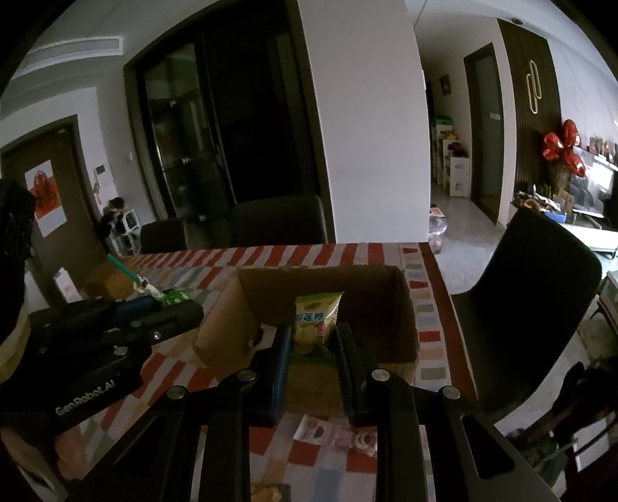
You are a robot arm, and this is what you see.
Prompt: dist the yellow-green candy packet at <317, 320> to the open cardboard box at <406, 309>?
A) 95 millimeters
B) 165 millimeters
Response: B) 165 millimeters

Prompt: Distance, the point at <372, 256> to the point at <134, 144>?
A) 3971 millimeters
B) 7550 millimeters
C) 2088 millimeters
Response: C) 2088 millimeters

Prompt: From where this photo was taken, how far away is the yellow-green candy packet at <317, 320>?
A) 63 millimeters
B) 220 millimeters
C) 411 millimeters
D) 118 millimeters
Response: D) 118 millimeters

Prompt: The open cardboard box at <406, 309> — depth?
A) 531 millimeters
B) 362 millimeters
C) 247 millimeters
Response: C) 247 millimeters

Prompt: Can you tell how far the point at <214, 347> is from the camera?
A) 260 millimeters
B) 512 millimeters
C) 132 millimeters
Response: A) 260 millimeters

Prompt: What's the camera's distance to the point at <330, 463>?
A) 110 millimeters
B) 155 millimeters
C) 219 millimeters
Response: C) 219 millimeters

